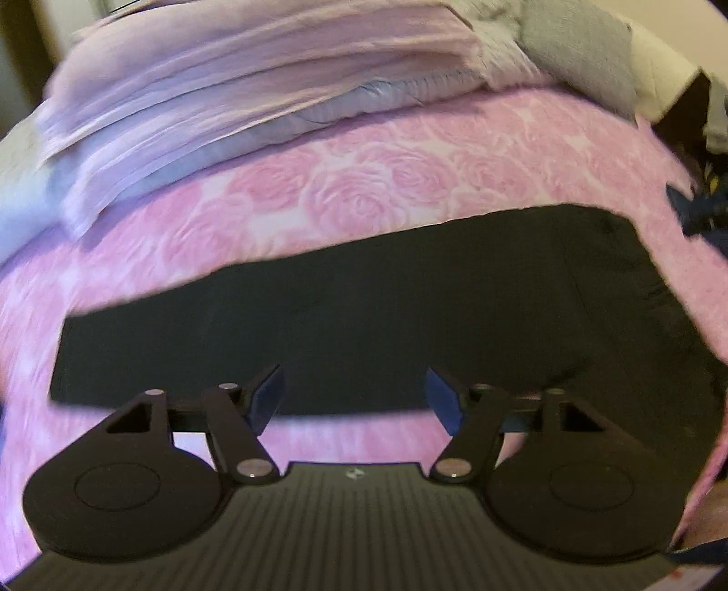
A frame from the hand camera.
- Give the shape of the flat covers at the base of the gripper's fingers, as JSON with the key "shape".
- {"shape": "round"}
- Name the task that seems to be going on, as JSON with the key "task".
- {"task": "handling or folding a piece of black fabric on a bed"}
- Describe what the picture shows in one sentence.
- A black two-fingered gripper is held over a bed with a pink rose-patterned cover, where a piece of black fabric is spread out in front of some pillows.
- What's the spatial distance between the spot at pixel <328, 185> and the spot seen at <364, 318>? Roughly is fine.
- 21 cm
